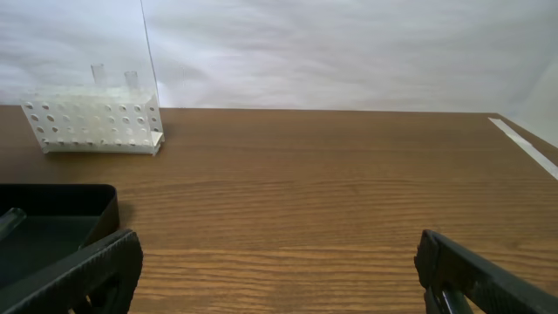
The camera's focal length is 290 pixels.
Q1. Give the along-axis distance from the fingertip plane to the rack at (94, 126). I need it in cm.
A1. 30.0

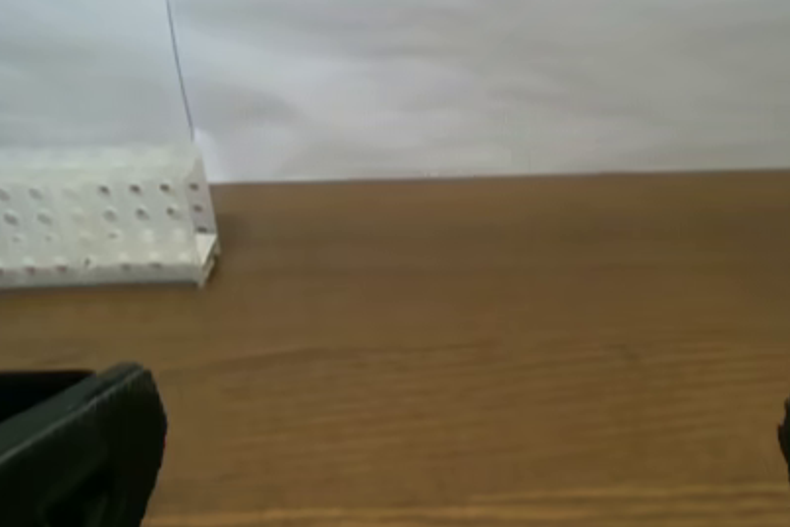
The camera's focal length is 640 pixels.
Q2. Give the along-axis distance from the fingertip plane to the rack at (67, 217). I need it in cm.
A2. 27.7

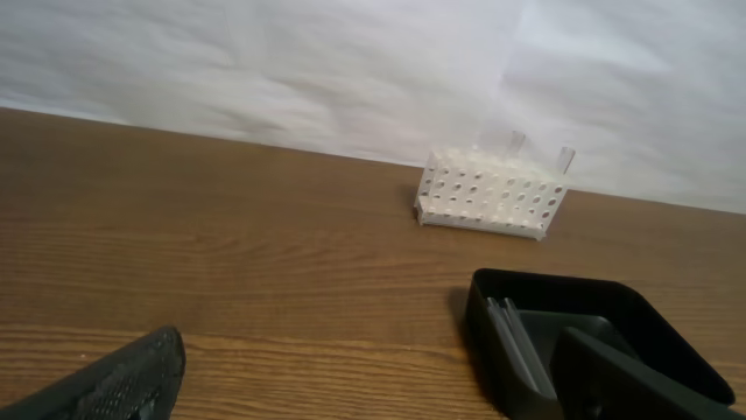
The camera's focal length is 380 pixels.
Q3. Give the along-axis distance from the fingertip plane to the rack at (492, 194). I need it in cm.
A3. 37.7

